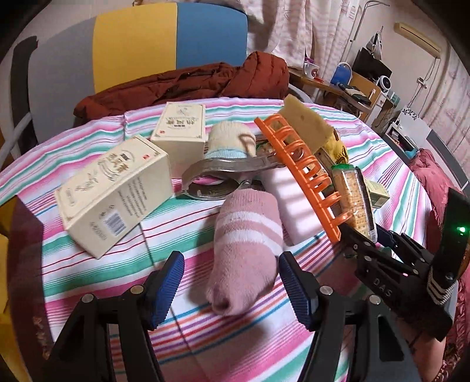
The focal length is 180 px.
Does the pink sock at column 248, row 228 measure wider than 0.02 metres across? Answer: yes
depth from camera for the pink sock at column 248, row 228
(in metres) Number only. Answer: 0.113
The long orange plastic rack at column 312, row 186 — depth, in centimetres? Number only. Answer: 13.4
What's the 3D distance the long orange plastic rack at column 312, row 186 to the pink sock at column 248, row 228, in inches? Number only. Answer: 2.6
